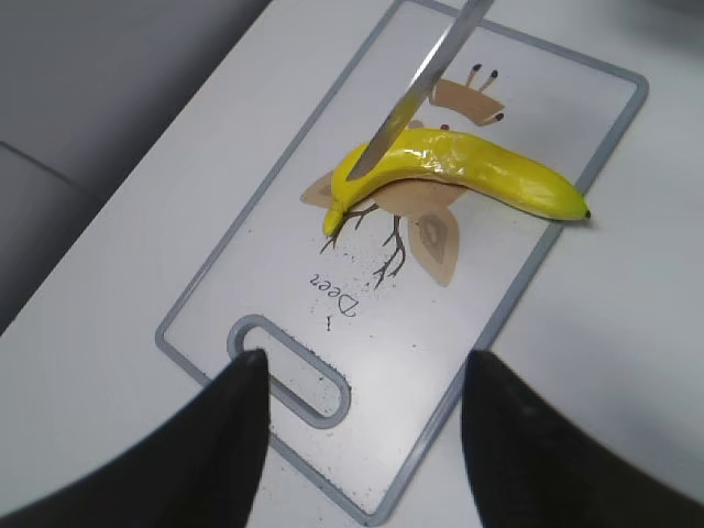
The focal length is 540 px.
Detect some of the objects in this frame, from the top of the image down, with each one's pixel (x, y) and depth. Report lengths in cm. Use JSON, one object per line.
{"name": "yellow banana", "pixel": [472, 162], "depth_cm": 37.2}
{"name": "white cutting board", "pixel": [398, 345], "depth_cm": 38.0}

